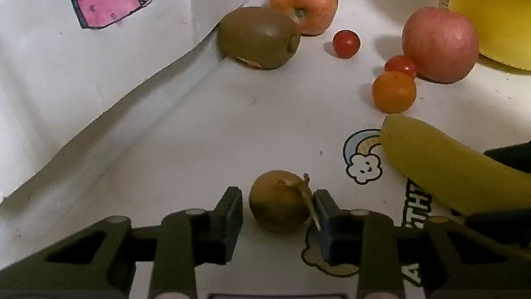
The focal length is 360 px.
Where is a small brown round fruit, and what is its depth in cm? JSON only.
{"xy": [280, 201], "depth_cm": 15.2}
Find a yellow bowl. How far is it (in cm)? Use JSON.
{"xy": [515, 18], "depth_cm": 25.7}
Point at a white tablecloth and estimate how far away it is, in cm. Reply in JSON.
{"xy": [226, 124], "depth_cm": 22.7}
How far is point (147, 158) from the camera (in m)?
0.20
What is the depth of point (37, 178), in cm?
14.0
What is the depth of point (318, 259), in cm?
15.1
